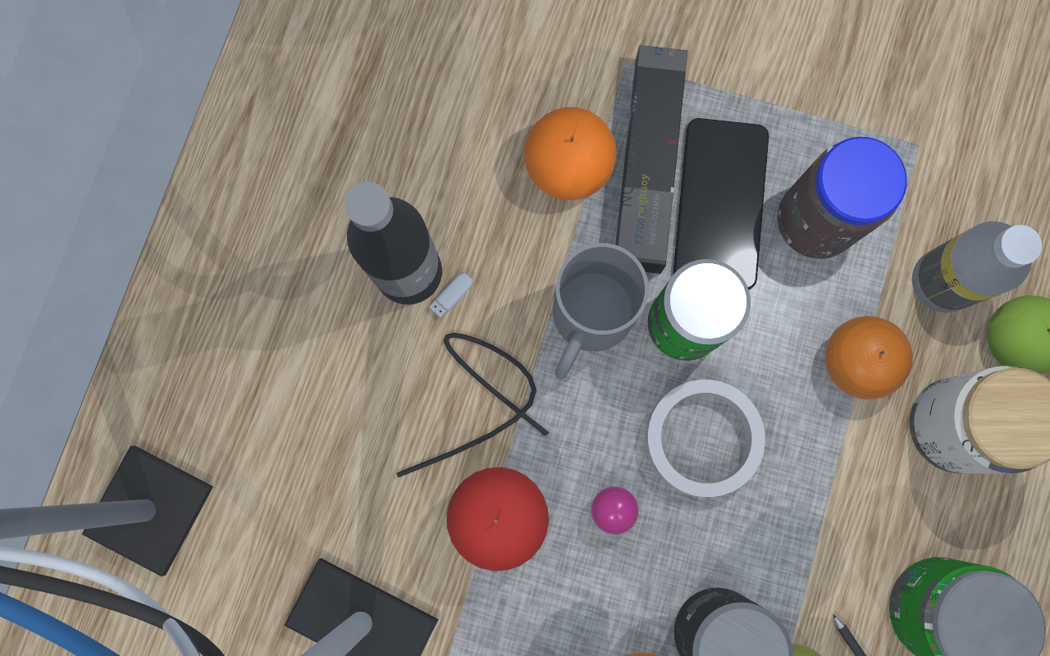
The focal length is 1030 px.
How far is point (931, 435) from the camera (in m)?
0.84
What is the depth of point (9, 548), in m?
0.58
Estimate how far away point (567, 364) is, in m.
0.81
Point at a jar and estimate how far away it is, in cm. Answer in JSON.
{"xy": [984, 421], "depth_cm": 77.2}
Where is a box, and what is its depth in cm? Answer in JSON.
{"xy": [651, 155], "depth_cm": 88.8}
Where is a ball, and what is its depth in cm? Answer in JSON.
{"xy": [614, 510], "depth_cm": 84.4}
